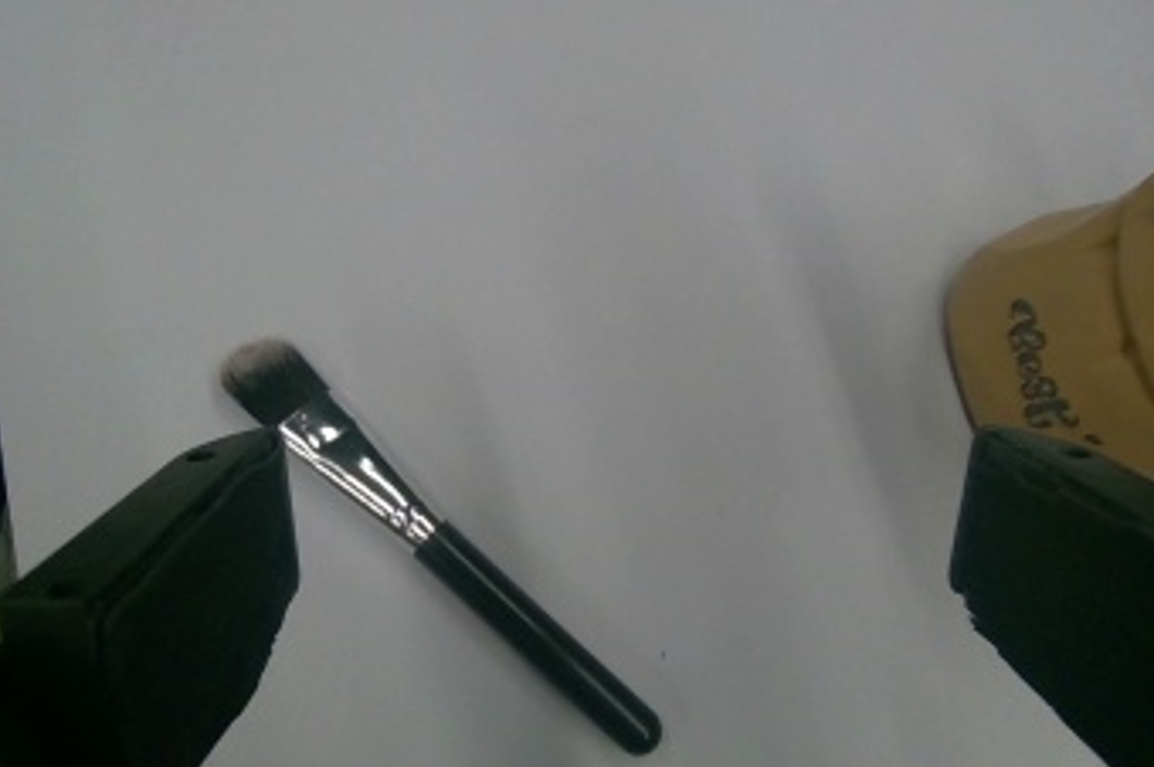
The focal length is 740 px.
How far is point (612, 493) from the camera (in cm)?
19.6
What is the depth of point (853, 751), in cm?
18.9
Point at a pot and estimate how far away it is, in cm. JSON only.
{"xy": [1128, 358], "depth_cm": 15.8}
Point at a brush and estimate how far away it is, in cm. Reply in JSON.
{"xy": [439, 548], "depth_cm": 18.3}
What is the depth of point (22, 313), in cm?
18.7
